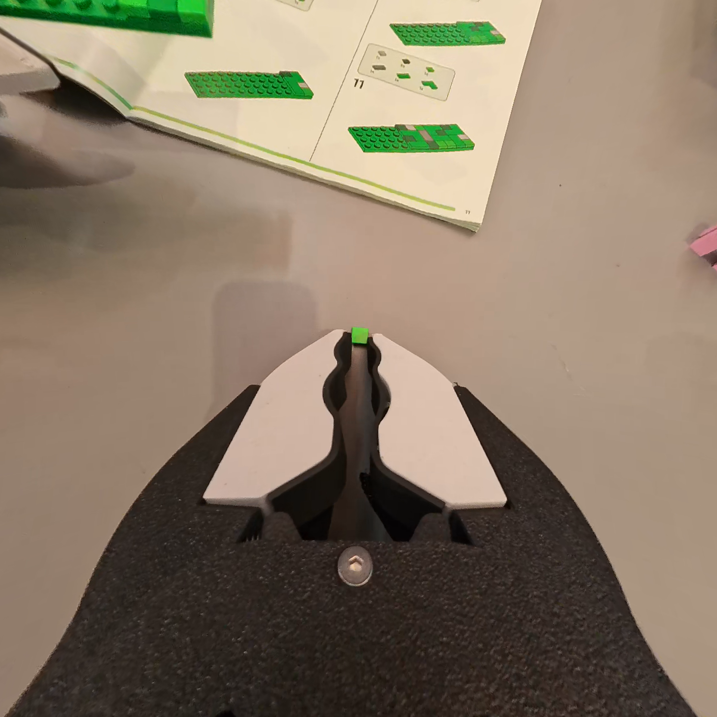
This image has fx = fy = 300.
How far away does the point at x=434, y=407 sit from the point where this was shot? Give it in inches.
3.4 in
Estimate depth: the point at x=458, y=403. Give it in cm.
8.8 cm
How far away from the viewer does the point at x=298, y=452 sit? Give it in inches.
2.9 in
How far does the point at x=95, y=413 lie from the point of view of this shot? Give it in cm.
13.5 cm
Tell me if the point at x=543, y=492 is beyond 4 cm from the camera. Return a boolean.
true
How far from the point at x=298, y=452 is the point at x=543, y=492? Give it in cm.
5.5 cm
